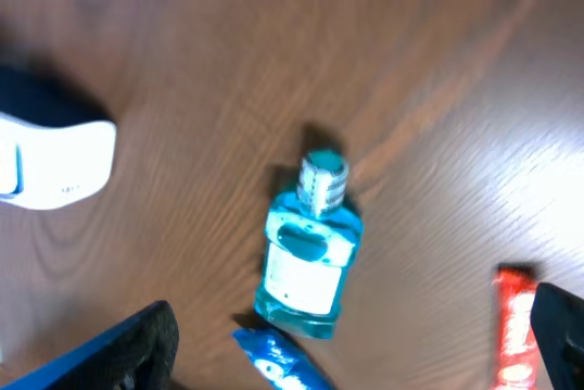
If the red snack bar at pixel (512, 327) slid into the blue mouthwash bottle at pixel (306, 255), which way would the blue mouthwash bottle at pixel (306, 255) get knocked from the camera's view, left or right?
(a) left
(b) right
a
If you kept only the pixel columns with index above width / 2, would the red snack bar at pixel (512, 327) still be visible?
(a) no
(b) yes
b
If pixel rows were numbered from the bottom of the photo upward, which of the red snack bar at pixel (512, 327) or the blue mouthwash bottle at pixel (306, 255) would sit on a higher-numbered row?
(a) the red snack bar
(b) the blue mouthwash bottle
b
